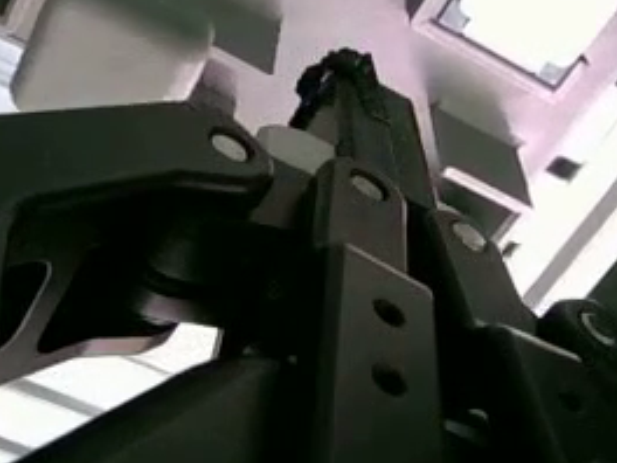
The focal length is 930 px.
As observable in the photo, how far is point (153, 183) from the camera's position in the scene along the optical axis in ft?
0.340

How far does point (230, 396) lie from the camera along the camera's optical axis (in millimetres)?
86

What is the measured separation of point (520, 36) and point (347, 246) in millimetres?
202

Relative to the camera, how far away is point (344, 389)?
0.083m

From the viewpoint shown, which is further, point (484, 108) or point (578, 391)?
point (484, 108)

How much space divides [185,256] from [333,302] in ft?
0.082

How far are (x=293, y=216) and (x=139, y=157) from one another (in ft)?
0.076

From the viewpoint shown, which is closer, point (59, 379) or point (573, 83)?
point (573, 83)

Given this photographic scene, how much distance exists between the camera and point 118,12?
0.508 feet

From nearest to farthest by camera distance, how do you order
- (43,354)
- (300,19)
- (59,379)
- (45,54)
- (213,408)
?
(213,408), (43,354), (45,54), (300,19), (59,379)

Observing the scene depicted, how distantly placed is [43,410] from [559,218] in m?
0.237

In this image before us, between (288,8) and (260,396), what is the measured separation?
0.747 feet

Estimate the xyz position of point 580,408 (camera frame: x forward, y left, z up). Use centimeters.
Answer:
(9.6, -2.8, -1.8)

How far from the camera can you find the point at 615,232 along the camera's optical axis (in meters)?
0.354

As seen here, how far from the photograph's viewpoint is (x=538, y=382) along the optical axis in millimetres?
97

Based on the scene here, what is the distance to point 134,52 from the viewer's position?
6.20 inches

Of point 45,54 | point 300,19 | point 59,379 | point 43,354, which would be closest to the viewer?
point 43,354

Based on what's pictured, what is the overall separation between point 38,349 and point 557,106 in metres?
0.248

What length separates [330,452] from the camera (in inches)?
2.96

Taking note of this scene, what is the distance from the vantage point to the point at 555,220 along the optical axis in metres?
0.351

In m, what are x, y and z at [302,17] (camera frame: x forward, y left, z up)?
(0.300, 0.002, 0.070)

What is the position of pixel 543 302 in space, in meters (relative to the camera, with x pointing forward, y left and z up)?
(0.373, -0.093, -0.028)
